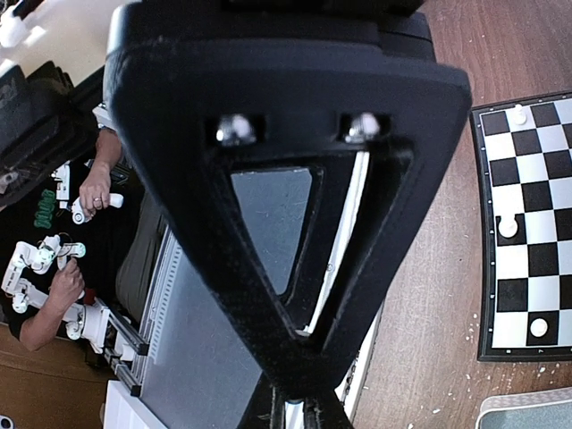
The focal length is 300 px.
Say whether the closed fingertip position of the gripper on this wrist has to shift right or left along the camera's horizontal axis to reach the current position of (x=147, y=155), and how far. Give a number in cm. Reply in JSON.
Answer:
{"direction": "left", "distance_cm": 2.3}

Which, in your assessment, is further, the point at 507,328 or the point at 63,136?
the point at 507,328

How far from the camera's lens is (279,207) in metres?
0.473

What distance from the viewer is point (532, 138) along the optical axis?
0.244 m

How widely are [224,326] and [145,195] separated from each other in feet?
2.073

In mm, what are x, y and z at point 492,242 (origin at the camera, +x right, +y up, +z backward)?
(195, -29, -248)

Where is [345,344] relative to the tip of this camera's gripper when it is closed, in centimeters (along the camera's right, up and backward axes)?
(1.1, 2.4, 2.7)

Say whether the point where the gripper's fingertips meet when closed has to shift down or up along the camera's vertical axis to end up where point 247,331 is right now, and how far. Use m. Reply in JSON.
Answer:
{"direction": "up", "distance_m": 0.030}

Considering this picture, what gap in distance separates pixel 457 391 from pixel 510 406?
0.234 ft

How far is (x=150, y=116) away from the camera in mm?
39

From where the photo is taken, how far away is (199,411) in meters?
0.430

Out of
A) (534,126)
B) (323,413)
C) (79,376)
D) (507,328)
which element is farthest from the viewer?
(79,376)

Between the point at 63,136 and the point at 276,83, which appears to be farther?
the point at 63,136

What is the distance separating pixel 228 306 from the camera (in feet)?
0.182

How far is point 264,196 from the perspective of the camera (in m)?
0.504

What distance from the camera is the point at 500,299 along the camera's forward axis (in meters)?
0.225

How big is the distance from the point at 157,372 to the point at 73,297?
35.1cm

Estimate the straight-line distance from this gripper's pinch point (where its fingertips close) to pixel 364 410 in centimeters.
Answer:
26.4

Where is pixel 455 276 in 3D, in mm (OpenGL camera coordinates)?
(170, -66, -277)

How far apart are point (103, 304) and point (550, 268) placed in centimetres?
101.8

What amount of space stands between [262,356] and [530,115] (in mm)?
358

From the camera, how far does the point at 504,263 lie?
234mm

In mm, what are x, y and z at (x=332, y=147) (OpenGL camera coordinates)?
(8, 12, -55)

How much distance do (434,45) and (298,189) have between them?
31.7 cm

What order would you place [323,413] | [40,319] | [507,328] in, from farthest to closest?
[40,319]
[507,328]
[323,413]

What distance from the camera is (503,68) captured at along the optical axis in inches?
11.80

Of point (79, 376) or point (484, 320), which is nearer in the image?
point (484, 320)
